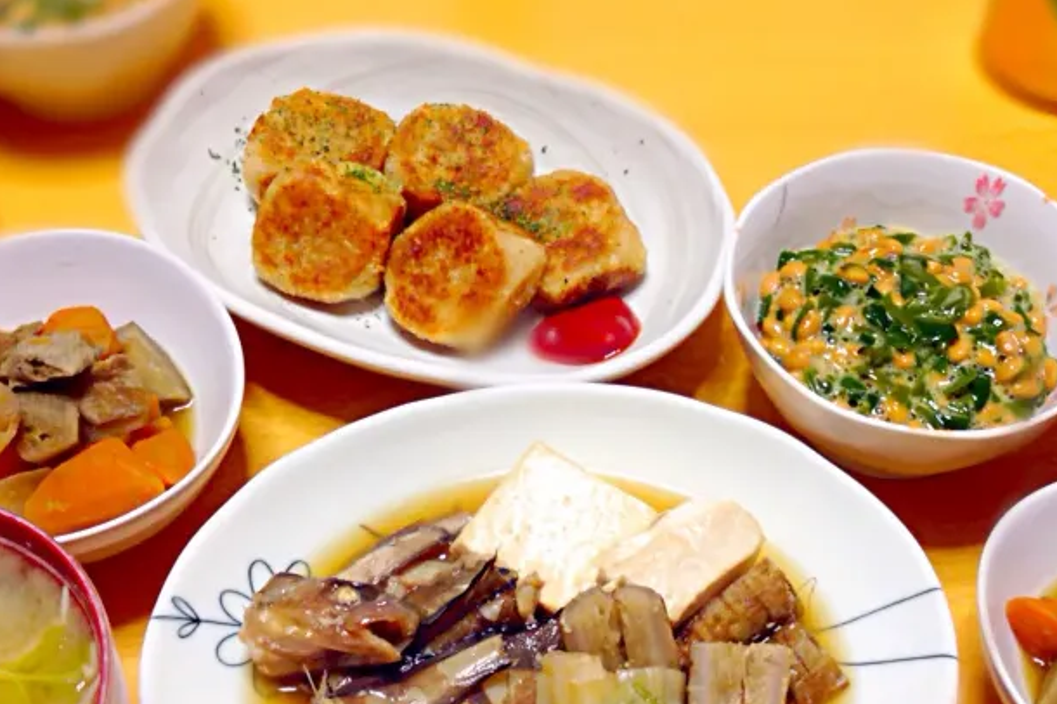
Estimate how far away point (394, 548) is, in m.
0.405
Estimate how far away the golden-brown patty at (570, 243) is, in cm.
44.7
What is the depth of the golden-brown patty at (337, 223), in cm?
41.7
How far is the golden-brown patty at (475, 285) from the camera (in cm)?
42.7
